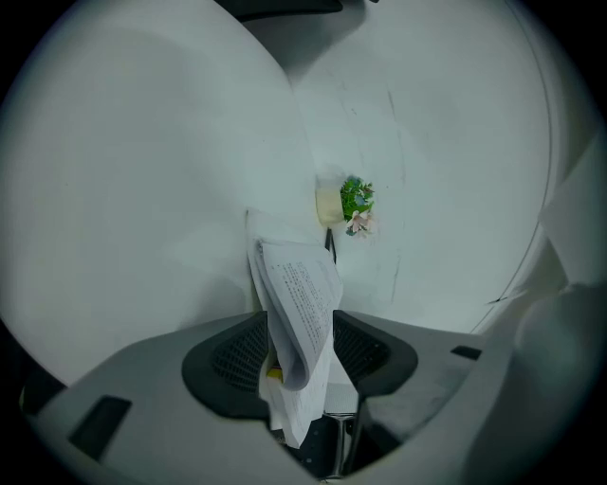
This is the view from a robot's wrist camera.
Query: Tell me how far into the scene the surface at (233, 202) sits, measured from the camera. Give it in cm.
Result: 11.8 cm
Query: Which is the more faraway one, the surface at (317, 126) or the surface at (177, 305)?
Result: the surface at (317, 126)
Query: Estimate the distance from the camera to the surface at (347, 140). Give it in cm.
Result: 41.2 cm
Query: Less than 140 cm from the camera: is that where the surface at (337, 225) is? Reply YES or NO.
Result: YES
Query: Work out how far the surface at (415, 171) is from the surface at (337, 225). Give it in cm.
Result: 36.9 cm
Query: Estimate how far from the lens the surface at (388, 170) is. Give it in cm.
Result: 43.0 cm
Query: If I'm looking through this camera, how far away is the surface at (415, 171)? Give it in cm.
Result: 40.2 cm
